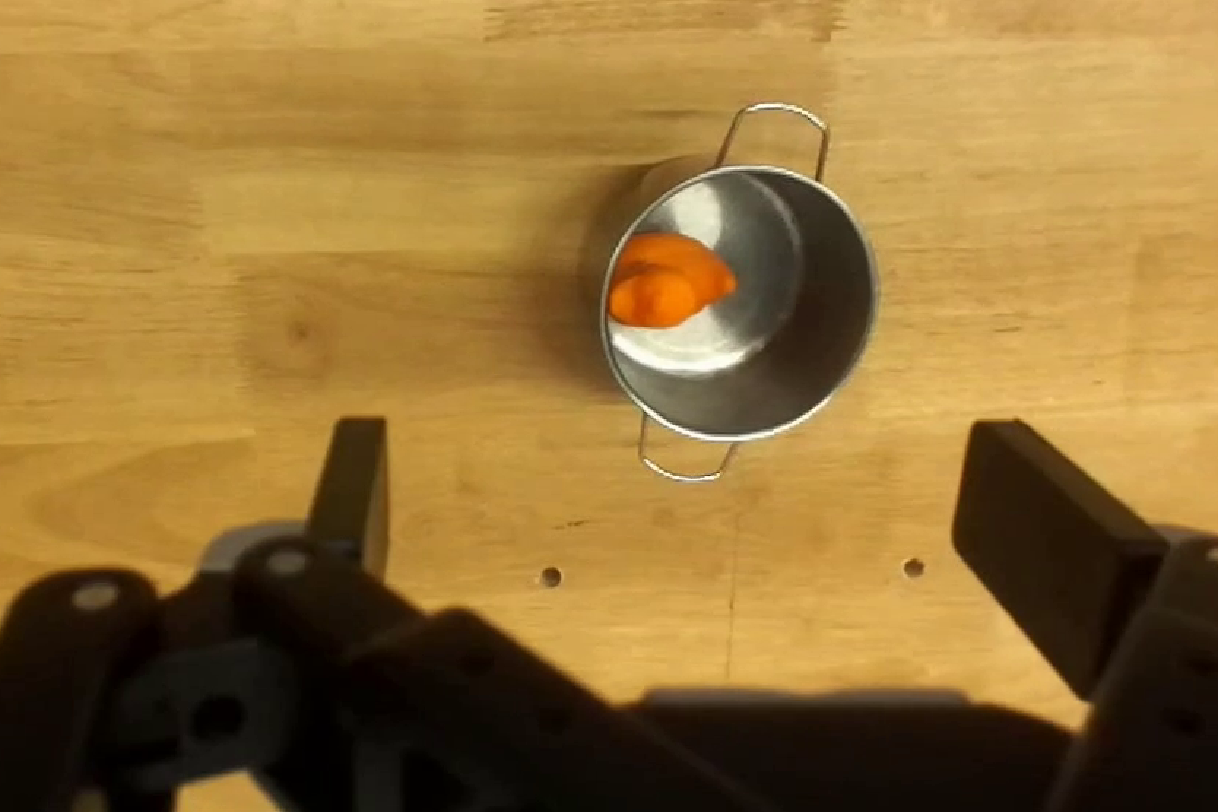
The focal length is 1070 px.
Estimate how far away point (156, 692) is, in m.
0.108
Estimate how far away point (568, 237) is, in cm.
42.1
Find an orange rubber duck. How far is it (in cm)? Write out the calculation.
Pixel: (673, 275)
Edges: (612, 280), (735, 280)
Size in the image = 735 - 612 = 123 px
Physical size ≈ 4.8 cm
Depth = focal length × physical size / size in the image = 1070 × 4.8 / 123 = 41.8 cm
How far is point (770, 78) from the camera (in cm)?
40.7
